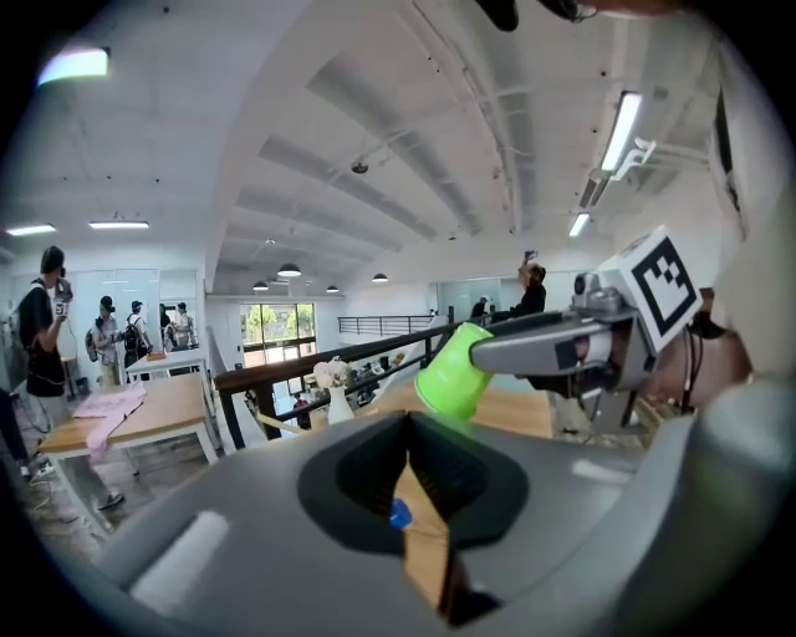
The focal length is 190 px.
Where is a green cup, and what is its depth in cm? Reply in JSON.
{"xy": [452, 386], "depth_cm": 15.4}
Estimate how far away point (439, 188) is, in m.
3.269
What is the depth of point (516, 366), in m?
0.122
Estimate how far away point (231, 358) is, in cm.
499.7
